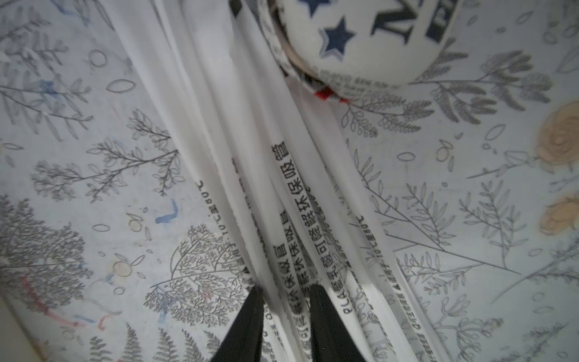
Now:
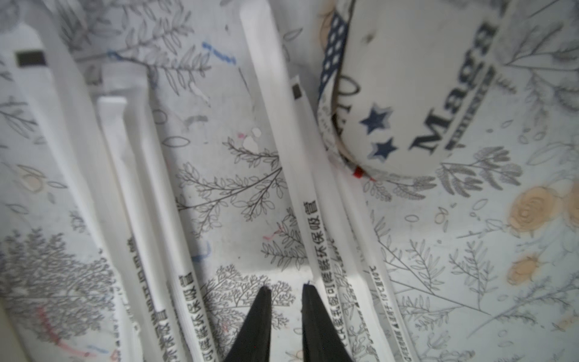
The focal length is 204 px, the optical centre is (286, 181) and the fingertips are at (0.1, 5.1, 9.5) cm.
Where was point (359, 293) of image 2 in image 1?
[347, 250]
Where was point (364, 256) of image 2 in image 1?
[350, 206]
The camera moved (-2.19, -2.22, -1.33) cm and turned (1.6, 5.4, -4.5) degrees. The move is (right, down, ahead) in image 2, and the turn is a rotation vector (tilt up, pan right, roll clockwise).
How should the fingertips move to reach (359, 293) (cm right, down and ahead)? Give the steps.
Match in image 1: (347, 250)
Lens distortion: small
With the camera's turn undone = (347, 250) rotated by (-1.6, -5.4, 4.5) degrees = (321, 259)
Shift in x = 321 - 359 = -38 px
Pixels from centre = 321 - 286 = 35 px
Depth = (focal length * move right - pixels from centre * move ahead) / shift = (204 * (-2.19) - 35 * (-1.33)) / (-38) = (-446.76 - (-46.55)) / (-38) = -400.21 / (-38) = 10.5 cm
Right of the camera ≈ 3.8 cm
Down from the camera ≈ 5.4 cm
From the fingertips = (right, down, depth) - fingertips = (3.8, 5.4, 10.5) - (0.1, 5.1, 9.5) = (3.7, 0.3, 1.0) cm
Between the fingers? maybe
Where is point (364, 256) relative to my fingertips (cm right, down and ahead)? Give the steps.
Match in image 1: (350, 206)
Lens distortion: small
With the camera's turn undone = (350, 206) rotated by (-1.6, -5.4, 4.5) degrees = (327, 215)
Shift in y = 215 - 256 = -41 px
Pixels from centre = 215 - 181 = 34 px
Depth = (focal length * move down - pixels from centre * move ahead) / shift = (204 * (-2.22) - 34 * (-1.33)) / (-41) = (-452.88 - (-45.22)) / (-41) = -407.66 / (-41) = 9.9 cm
Right of the camera ≈ 3.8 cm
Down from the camera ≈ 3.5 cm
From the fingertips = (right, down, depth) - fingertips = (3.8, 3.5, 9.9) - (0.1, 5.1, 9.5) = (3.7, -1.6, 0.4) cm
Between the fingers? maybe
